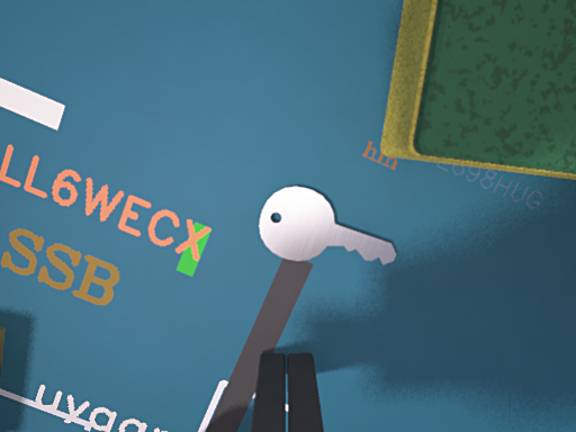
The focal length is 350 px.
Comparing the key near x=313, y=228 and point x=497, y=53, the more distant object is the key near x=313, y=228.
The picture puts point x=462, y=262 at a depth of 12 centimeters.
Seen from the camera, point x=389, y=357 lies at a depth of 13 centimeters.
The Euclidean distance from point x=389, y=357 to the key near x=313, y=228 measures 6 centimeters.
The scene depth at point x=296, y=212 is 12 centimeters.
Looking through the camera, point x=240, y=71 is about 11 centimeters away.
